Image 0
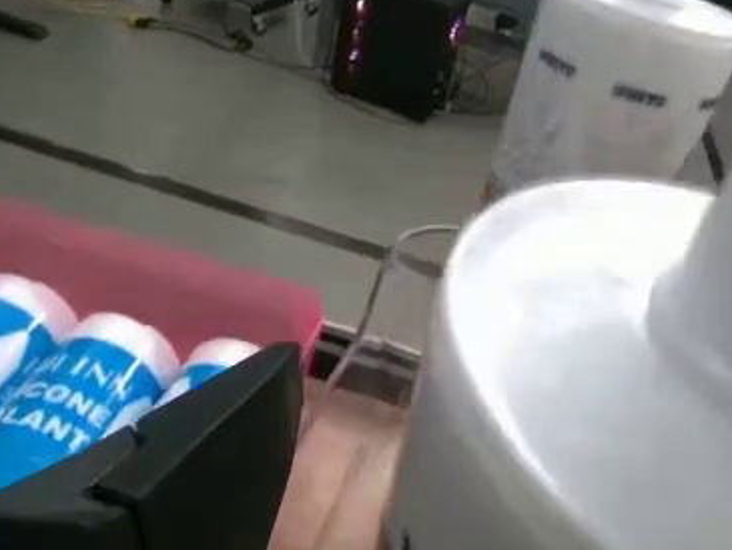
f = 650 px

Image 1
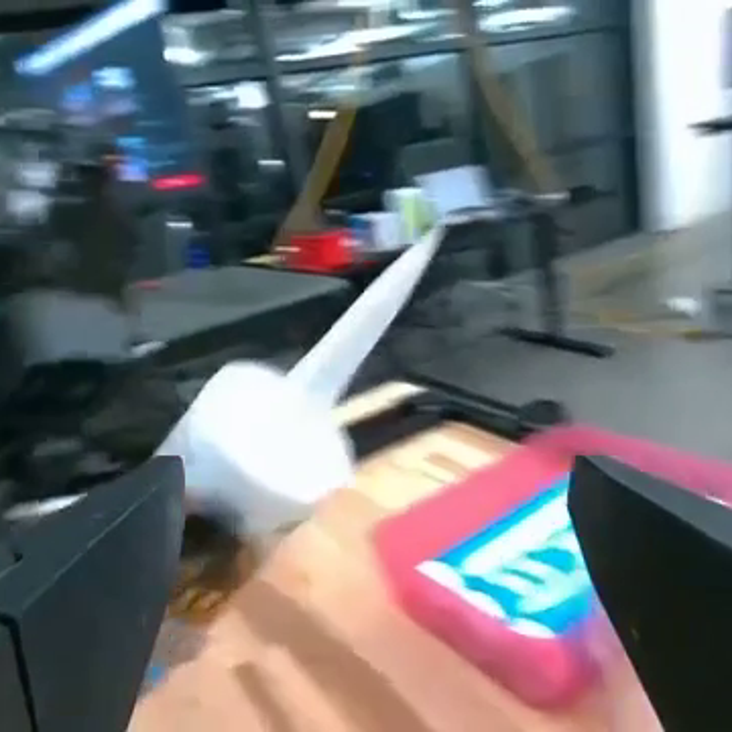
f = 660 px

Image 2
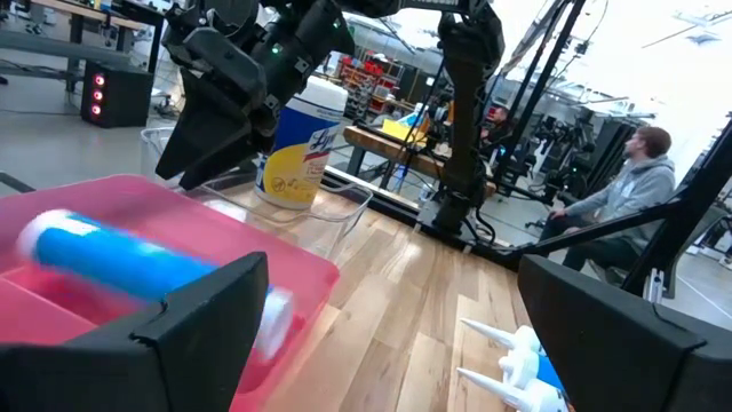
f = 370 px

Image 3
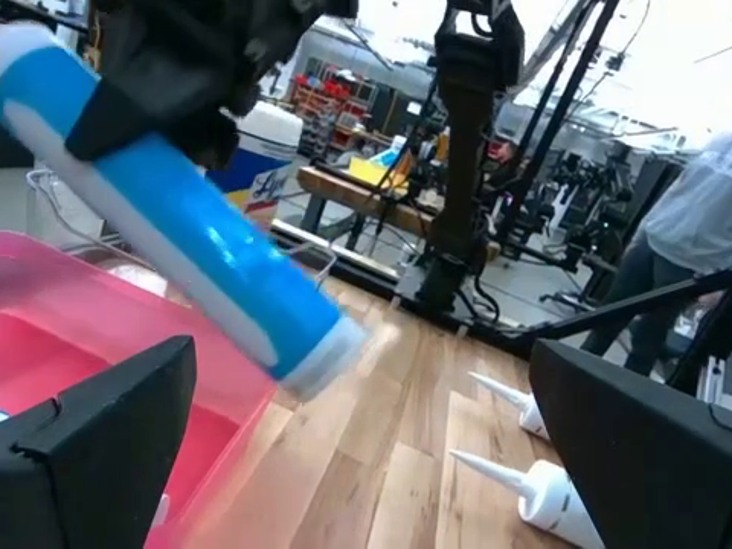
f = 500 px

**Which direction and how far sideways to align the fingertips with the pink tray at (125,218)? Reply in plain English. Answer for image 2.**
The lateral shift required before the jaws line up with the pink tray at (125,218) is 27.1 centimetres to the left.

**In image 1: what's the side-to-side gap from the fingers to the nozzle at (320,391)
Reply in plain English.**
In the left-right direction, the nozzle at (320,391) is displaced from the claw by 1.3 centimetres to the left.

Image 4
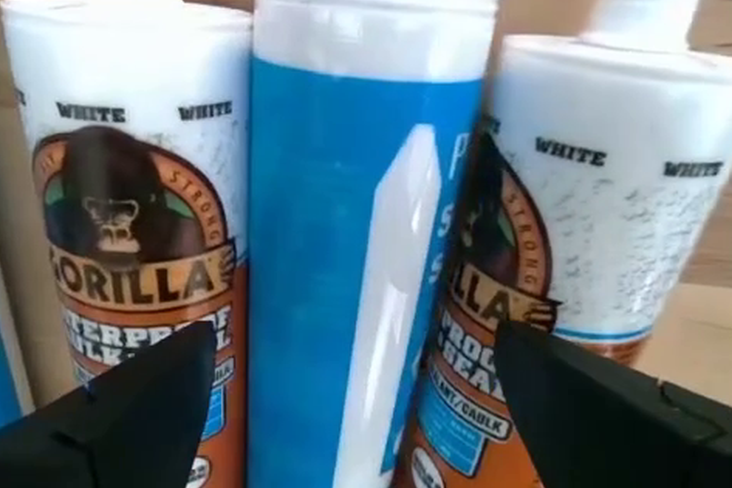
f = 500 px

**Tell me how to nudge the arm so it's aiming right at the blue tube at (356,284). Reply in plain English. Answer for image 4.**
Getting the TCP in line with the blue tube at (356,284) takes 0.2 centimetres to the left and 1.3 centimetres up.

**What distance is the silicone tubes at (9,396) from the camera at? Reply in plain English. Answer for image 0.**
Seen from the camera, the silicone tubes at (9,396) lies at a depth of 23.4 centimetres.

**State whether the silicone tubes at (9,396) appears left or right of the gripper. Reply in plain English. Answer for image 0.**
The silicone tubes at (9,396) is positioned to the gripper's left.

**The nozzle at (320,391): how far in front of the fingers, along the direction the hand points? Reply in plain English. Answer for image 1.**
The approach-axis offset between the TCP and the nozzle at (320,391) is 8.8 centimetres.

